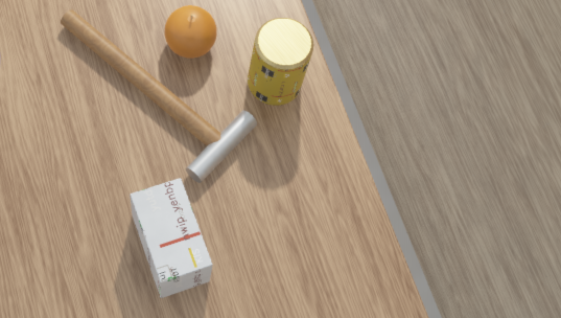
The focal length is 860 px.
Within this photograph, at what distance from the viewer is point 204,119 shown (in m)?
1.11

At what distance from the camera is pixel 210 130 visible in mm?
1096

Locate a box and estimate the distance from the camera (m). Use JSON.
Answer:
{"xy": [170, 237], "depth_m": 0.981}

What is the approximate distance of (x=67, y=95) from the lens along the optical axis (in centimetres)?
111.7

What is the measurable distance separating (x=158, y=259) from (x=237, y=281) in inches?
4.91

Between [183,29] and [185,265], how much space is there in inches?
12.57

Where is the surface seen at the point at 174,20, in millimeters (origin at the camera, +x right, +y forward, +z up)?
(-138, 1112, 181)

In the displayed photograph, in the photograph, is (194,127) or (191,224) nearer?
(191,224)

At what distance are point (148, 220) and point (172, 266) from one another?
62mm

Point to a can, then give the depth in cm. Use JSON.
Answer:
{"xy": [279, 61], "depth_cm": 105.0}

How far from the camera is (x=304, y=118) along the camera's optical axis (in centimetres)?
114.8

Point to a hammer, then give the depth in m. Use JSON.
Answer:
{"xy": [166, 99], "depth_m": 1.105}

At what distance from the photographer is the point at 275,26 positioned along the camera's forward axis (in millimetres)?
1068

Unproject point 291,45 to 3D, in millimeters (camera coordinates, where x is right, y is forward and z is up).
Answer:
(14, 1061, 141)

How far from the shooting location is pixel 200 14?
1.12m

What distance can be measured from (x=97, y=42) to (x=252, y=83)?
0.697ft

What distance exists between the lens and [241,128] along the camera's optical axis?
43.42 inches

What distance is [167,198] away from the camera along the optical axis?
3.276 ft
